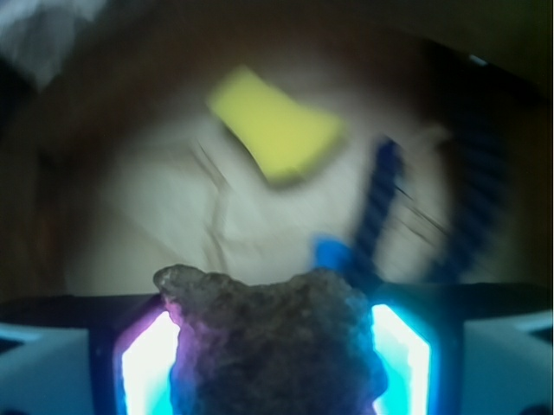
Compare the surface at (441, 38) with the surface at (374, 115): which one is closer to the camera? Answer: the surface at (441, 38)
For this image, determine the depth of the surface at (370, 246). In inches, please. Answer: 5.4 in
Please tell me the depth of the surface at (308, 181) as seen from the camera. In inches, please. Answer: 6.0 in
